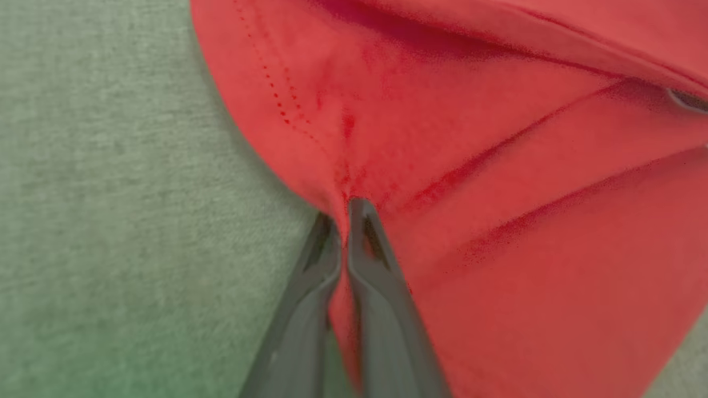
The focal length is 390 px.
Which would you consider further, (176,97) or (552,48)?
(552,48)

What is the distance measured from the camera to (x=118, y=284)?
0.255 feet

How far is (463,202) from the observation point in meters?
0.101

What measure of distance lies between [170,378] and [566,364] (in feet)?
0.300

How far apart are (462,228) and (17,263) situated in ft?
0.323

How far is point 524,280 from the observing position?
99mm

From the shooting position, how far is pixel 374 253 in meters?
0.084

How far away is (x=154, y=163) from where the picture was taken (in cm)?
8.7

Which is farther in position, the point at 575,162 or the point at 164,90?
the point at 575,162

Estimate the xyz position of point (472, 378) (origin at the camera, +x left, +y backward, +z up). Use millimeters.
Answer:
(-27, -87, -41)

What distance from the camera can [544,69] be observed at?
12.0cm

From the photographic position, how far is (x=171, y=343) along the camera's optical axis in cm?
7.7

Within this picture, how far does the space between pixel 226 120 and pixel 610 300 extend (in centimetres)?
11.2

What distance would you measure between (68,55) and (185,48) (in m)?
0.028

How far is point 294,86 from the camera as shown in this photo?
100 mm

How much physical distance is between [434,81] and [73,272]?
0.334 ft

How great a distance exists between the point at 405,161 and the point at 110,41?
0.081 m

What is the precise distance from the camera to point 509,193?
0.105 m

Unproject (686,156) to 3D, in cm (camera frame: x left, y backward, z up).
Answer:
(-11.4, -13.1, 1.5)

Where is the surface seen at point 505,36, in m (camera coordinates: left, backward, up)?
(-0.045, -0.115, 0.048)
